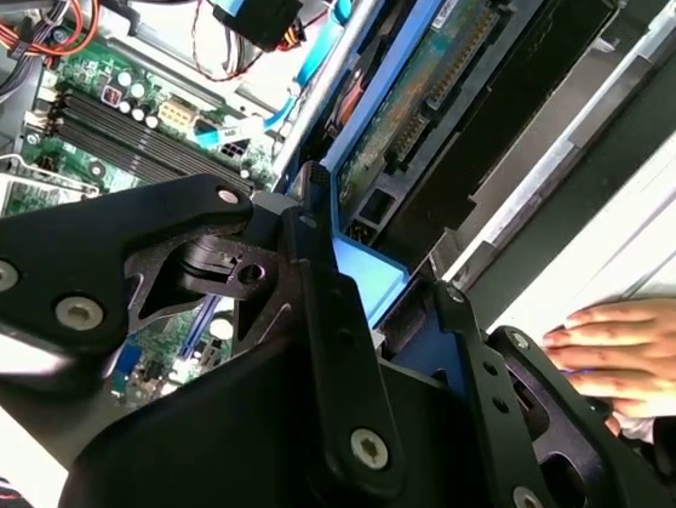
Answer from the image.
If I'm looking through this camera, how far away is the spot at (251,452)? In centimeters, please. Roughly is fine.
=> 6
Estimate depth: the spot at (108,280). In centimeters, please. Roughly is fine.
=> 7
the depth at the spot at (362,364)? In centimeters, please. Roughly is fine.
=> 8
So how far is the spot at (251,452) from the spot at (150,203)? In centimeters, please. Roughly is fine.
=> 5
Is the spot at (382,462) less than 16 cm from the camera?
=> Yes
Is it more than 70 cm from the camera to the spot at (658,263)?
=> No
